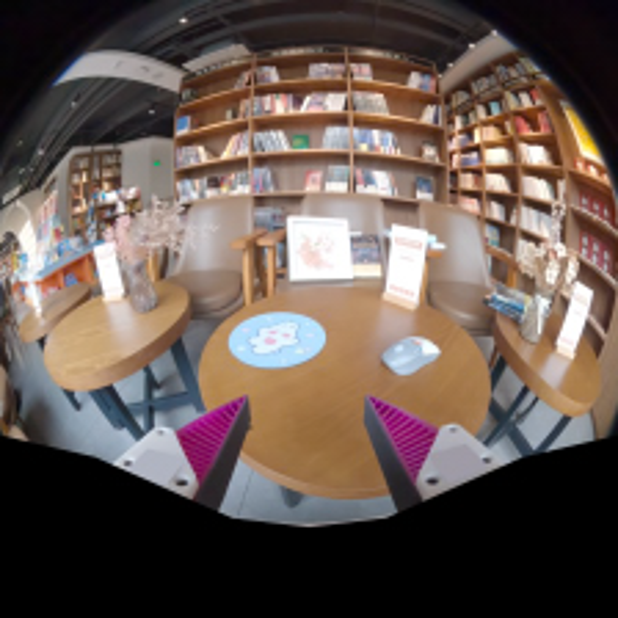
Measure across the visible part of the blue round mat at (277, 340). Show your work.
Actual size: about 19.6 cm
Opposite edges: (230, 340), (324, 340)
Apparent size = 324 - 230 = 94 px
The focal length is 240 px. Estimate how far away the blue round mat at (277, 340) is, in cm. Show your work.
Distance = focal length * actual size / apparent size = 240 * 19.6 / 94 = 50.0 cm
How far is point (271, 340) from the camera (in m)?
0.49
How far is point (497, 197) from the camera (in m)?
2.12
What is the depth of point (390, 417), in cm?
12.0
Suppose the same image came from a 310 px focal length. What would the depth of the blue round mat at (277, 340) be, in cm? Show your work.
Distance = focal length * actual size / apparent size = 310 * 19.6 / 94 = 64.6 cm
